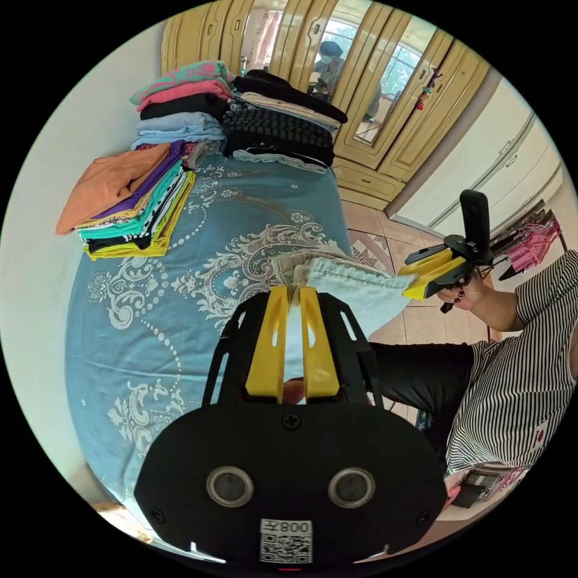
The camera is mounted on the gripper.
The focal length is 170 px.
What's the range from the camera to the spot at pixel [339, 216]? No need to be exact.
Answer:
Approximately 60 cm.
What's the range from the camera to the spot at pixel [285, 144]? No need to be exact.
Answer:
Approximately 53 cm.
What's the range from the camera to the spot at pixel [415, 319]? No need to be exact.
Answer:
Approximately 131 cm.
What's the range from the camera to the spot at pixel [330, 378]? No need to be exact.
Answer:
Approximately 7 cm.
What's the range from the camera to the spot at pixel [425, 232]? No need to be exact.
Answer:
Approximately 179 cm.
